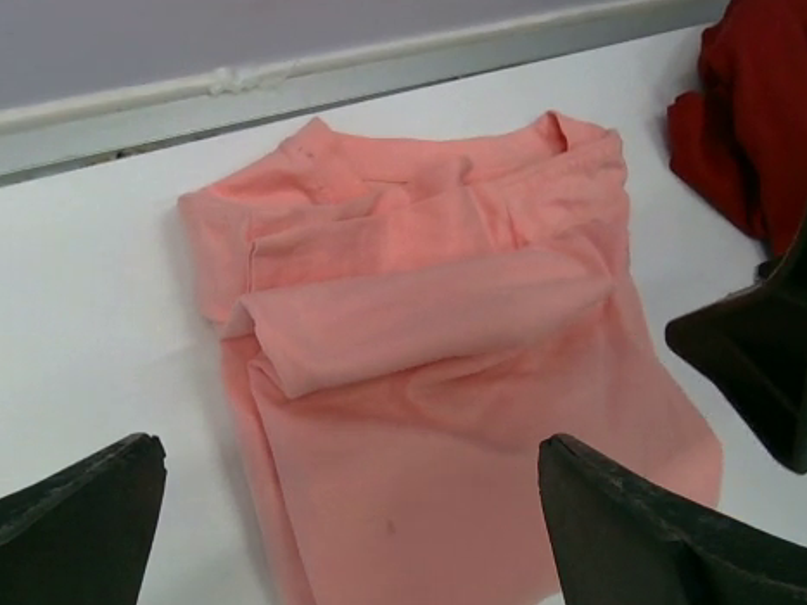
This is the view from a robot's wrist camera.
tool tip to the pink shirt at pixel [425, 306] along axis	13 centimeters
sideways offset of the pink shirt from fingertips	right by 3 centimeters
